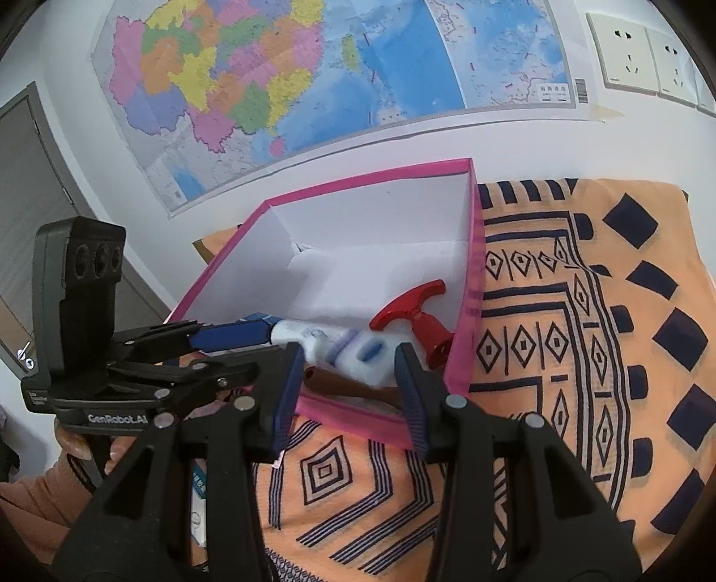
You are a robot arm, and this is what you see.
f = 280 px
> Is point (x=498, y=276) at less than 48cm from the camera? Return a boolean.
True
> I'd like to know which is nearer the camera: point (x=442, y=323) or point (x=177, y=228).
Point (x=442, y=323)
> For point (x=305, y=517) and point (x=250, y=198), whose distance to the camera is larger?
Point (x=250, y=198)
> Can you tell me which is farther away, point (x=380, y=455) or point (x=489, y=318)?
Point (x=489, y=318)
